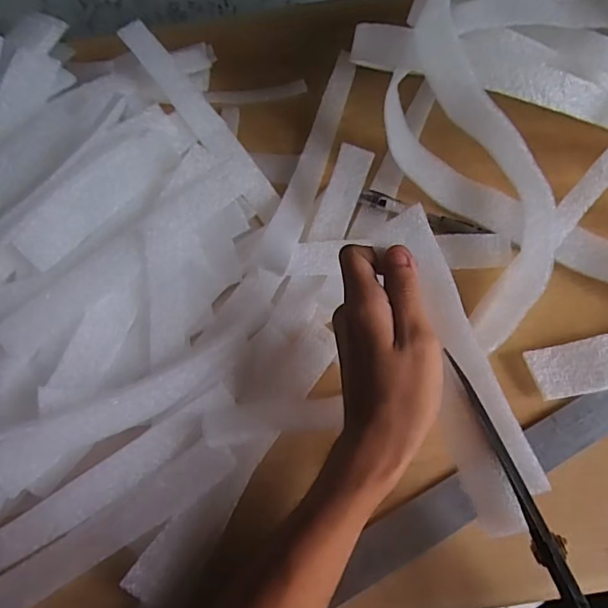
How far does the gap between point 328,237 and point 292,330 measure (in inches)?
3.17

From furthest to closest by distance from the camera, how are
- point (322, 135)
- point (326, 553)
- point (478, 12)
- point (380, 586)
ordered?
point (322, 135) → point (478, 12) → point (380, 586) → point (326, 553)

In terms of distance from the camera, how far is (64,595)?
31.5 centimetres

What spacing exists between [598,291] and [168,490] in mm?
337

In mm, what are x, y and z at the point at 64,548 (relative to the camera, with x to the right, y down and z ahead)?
(-154, 158, 323)

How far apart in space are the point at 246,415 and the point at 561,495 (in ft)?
0.696

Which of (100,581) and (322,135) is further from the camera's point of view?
(322,135)

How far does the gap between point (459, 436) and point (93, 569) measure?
0.242 m

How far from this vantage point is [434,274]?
0.287m

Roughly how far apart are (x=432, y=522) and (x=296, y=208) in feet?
0.818

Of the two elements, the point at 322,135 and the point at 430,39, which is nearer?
the point at 430,39

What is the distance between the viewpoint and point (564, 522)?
32.0cm

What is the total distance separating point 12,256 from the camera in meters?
0.327

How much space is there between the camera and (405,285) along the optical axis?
0.282m

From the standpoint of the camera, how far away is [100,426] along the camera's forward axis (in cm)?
32.1

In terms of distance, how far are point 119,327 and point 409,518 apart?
0.231m

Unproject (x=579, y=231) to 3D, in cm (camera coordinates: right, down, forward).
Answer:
(22.1, -5.8, 40.2)

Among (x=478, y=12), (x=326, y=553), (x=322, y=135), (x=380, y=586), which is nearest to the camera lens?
(x=326, y=553)

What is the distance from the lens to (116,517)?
324 millimetres

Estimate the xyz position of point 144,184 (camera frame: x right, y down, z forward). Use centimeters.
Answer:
(-11.2, -8.4, 35.4)

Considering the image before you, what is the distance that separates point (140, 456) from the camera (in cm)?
32.6

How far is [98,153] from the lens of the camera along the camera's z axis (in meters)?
0.339
